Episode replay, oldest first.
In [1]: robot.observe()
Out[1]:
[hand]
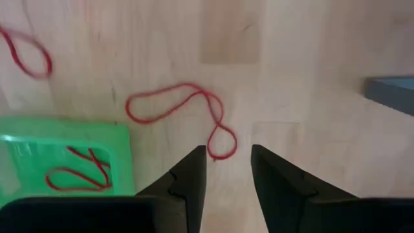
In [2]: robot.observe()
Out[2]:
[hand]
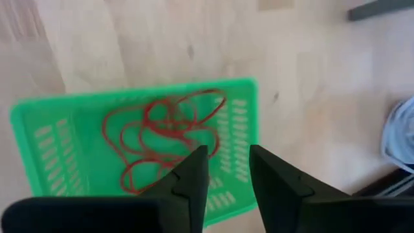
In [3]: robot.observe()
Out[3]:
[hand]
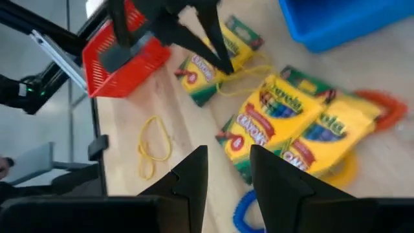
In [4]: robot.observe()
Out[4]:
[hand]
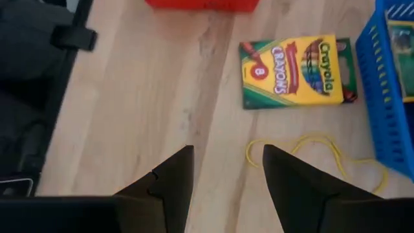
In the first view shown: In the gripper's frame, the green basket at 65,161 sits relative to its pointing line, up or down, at 0.06 m down.
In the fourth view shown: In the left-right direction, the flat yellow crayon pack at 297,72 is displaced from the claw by 0.08 m right.
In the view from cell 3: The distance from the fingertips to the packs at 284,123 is 0.10 m.
